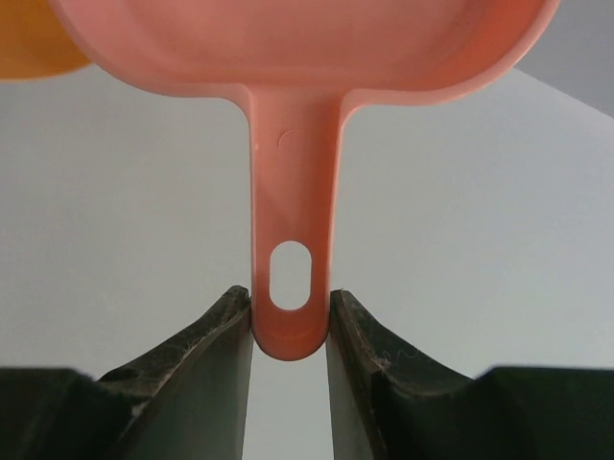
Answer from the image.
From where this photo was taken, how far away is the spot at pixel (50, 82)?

Estimated at 39.4 cm.

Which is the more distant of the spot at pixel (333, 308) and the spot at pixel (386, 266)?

The spot at pixel (386, 266) is further away.

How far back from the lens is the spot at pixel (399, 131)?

41.9 cm from the camera.

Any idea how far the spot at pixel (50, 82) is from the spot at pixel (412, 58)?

approx 39.6 cm

